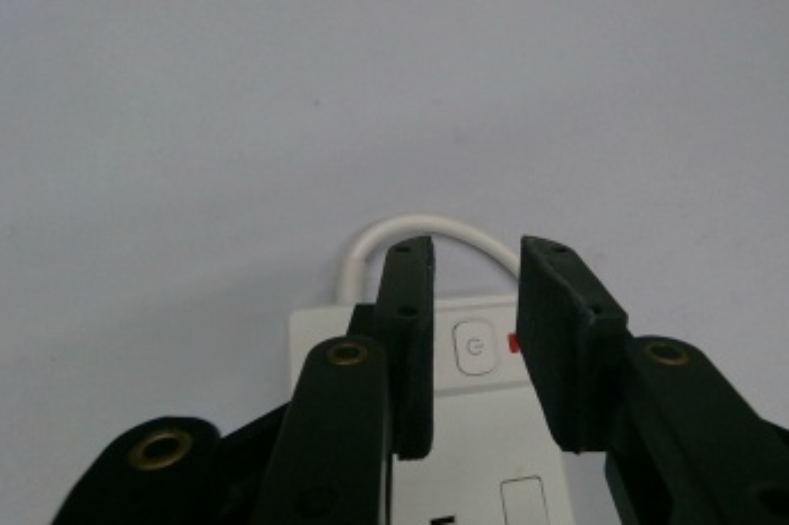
Operator: Starting a slow downward pan at the top of the picture, which would a viewer see before the other: the power strip or the power button at x=473, y=340?
Robot: the power button
Operator: With y measured upward from the image's bottom edge, is the y of the power button at x=473, y=340 greater than the y of the power strip?
Robot: yes
Operator: Moving the switch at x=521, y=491 away from the photo's centre by pushing: which side is the pusher on, left or right?
Robot: left
